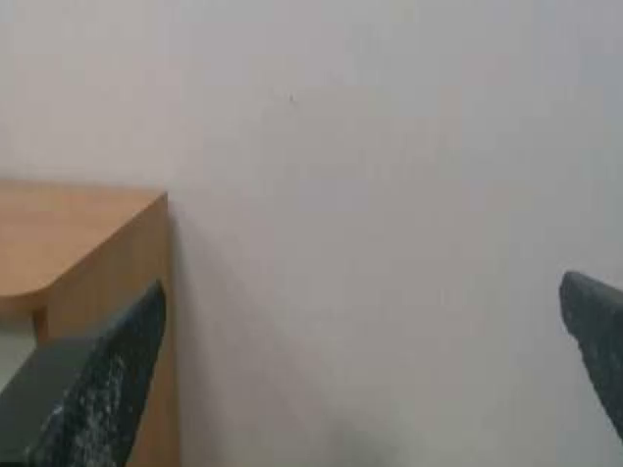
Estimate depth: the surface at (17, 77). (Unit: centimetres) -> 67.6 cm
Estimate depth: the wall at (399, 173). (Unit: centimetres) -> 69.9 cm
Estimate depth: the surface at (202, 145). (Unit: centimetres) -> 69.3 cm
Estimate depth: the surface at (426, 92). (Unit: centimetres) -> 67.5 cm
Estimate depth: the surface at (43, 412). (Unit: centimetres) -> 7.9 cm
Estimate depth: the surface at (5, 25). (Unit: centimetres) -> 66.4 cm
